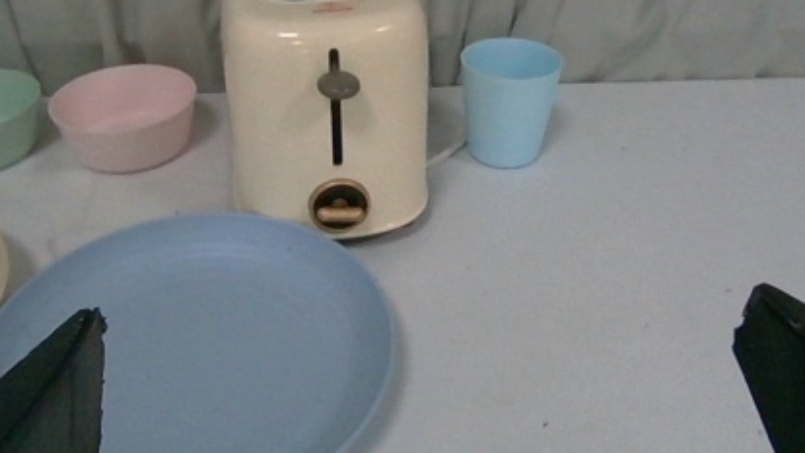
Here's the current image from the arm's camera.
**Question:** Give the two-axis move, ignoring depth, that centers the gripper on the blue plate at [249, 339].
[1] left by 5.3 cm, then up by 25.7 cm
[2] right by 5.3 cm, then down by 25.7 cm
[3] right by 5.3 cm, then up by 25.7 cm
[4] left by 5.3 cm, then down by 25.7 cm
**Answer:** 4

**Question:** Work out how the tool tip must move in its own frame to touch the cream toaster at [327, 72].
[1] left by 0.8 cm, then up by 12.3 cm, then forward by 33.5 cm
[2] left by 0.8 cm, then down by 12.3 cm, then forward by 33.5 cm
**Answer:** 2

